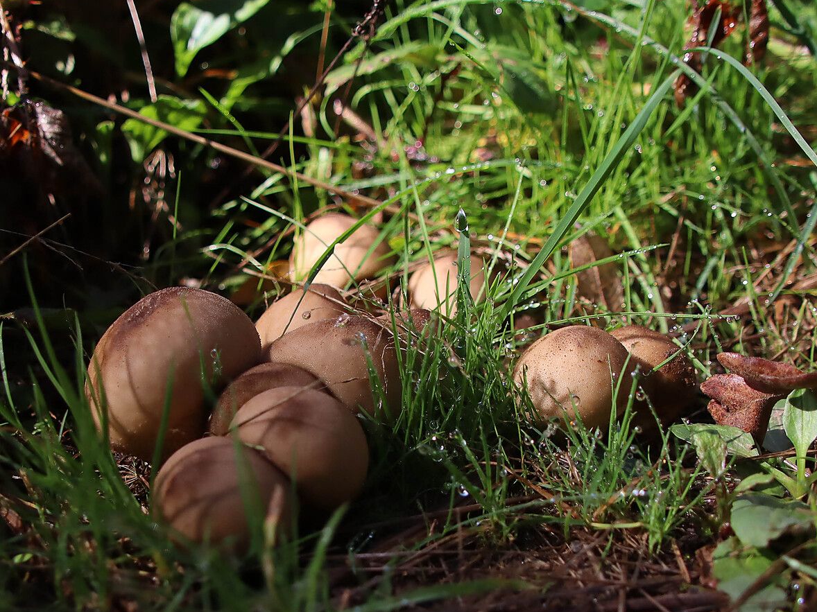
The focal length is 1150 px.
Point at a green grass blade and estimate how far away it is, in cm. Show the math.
Pixel: (592, 189)
Edge pixels: (507, 308), (677, 71)
Size in pixels = sqrt((677 - 507)**2 + (308 - 71)**2) = 292 px
Physical size ~ 7.5 cm
Depth = focal length * physical size / size in pixels = 1150 * 7.5 / 292 = 29.5 cm
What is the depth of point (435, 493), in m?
0.282
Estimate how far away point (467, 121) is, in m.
0.431
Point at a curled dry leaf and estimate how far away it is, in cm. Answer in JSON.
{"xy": [784, 378], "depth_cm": 27.8}
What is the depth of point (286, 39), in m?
0.416
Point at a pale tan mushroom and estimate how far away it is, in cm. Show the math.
Pixel: (166, 366)
Edge pixels: (108, 435), (229, 302)
Size in pixels = sqrt((229 - 108)**2 + (435 - 302)**2) = 180 px
Physical size ~ 4.1 cm
Depth = focal length * physical size / size in pixels = 1150 * 4.1 / 180 = 26.2 cm
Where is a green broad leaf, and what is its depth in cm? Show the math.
Pixel: (164, 114)
Edge pixels: (127, 142), (201, 100)
Size in pixels = sqrt((201 - 127)**2 + (142 - 100)**2) = 85 px
Physical size ~ 2.8 cm
Depth = focal length * physical size / size in pixels = 1150 * 2.8 / 85 = 37.9 cm
